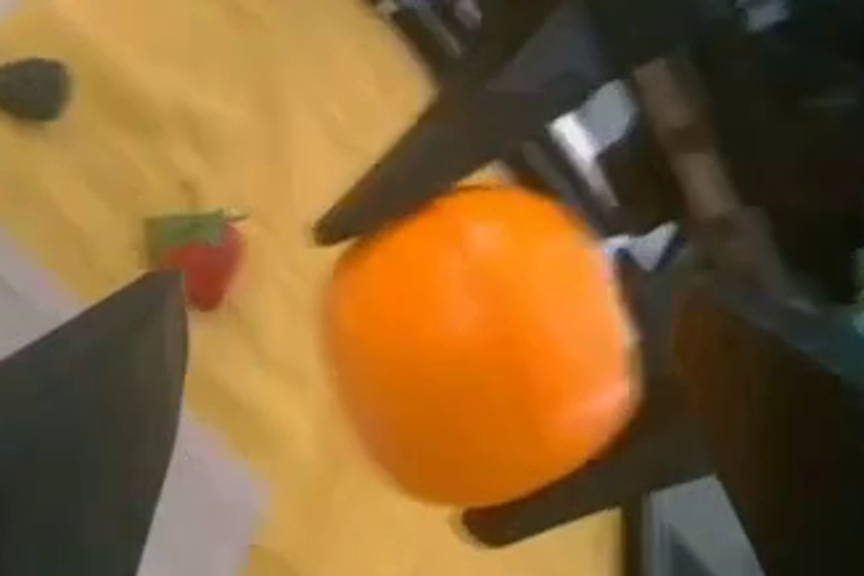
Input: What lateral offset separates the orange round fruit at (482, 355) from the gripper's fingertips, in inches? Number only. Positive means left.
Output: -0.5
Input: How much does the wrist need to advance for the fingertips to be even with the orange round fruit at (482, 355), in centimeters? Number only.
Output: 1.8
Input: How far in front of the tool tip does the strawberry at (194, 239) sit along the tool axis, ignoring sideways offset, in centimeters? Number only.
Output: 19.6
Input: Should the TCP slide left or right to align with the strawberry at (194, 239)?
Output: left
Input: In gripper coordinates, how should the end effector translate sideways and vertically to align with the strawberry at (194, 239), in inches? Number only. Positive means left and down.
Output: (2.4, 3.2)
